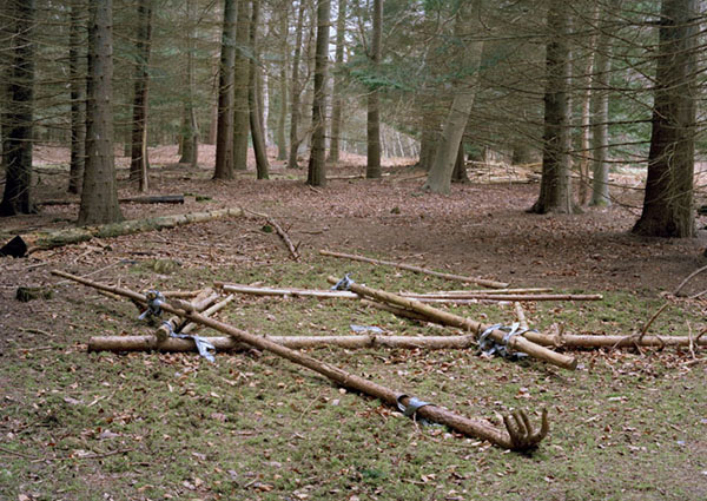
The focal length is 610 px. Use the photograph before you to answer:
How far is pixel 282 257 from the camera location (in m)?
10.6

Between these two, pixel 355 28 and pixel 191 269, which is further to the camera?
pixel 355 28

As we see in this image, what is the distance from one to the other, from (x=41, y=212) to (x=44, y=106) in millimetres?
2851

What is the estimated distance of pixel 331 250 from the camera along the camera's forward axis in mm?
11352

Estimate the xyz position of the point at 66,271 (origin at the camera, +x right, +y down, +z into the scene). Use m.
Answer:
(-3.82, 0.28, 8.17)

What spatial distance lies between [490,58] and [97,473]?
12.2 meters

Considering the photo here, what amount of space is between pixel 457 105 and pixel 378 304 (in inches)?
466

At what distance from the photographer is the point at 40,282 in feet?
25.0

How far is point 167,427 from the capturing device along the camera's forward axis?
15.2 ft

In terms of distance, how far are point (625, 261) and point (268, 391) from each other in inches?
286

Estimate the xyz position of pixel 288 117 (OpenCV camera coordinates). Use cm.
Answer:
(-426, -867, 3994)

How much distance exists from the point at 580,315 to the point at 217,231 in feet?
24.0

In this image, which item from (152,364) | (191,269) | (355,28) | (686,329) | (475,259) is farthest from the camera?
(355,28)

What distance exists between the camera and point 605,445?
15.4 feet

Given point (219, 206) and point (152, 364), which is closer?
point (152, 364)

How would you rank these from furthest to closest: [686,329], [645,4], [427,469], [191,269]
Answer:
[645,4], [191,269], [686,329], [427,469]

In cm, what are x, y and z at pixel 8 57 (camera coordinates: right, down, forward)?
(-727, -408, 1295)

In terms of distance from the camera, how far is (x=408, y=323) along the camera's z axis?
295 inches

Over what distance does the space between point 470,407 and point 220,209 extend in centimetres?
991

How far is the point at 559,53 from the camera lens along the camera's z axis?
424 inches

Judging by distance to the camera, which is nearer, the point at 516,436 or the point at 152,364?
the point at 516,436

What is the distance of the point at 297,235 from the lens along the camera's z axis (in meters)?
12.6

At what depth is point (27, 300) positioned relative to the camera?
6.72 meters
